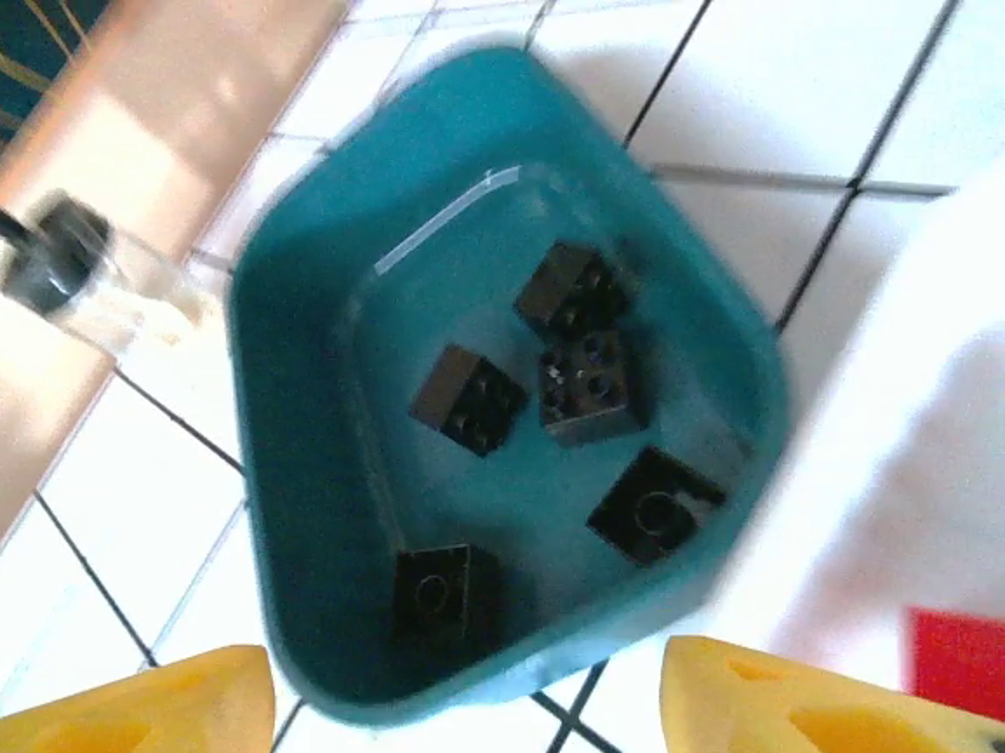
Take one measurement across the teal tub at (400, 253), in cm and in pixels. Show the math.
Real size ≈ 16.2 cm
Edges: (263, 588), (689, 230)
Size in pixels = √((689 − 263)² + (588 − 230)²) = 556 px
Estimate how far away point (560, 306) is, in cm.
23.8
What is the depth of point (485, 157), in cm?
31.5
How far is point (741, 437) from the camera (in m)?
0.211
